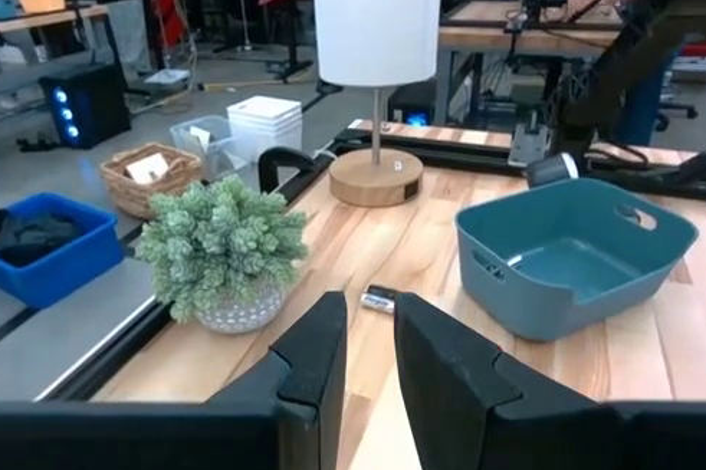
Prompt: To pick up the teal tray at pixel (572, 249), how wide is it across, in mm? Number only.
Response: 220

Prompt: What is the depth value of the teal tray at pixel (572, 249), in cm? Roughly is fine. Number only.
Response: 54

